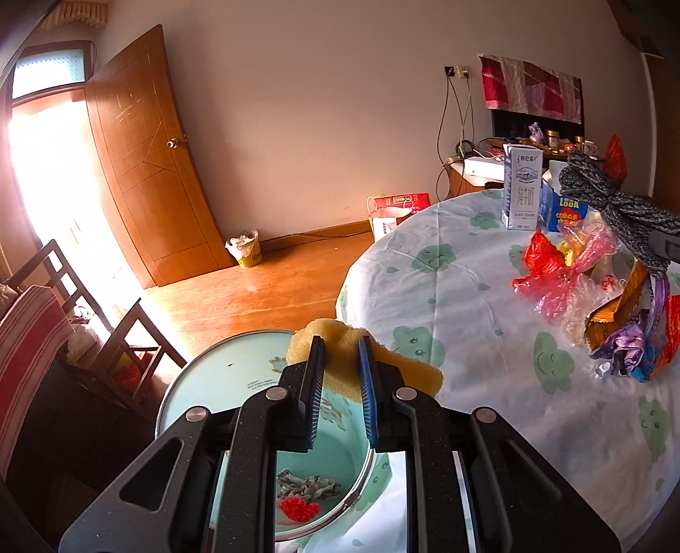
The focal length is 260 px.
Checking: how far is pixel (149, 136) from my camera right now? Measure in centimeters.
About 116.1 cm.
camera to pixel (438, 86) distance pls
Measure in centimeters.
About 119.9 cm from the camera.
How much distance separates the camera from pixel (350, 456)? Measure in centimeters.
The camera is 33.6 cm from pixel (350, 456).
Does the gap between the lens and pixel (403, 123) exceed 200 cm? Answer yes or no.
No.
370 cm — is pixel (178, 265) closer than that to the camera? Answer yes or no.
Yes.
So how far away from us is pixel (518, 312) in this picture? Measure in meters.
It's roughly 0.215 m from the lens.
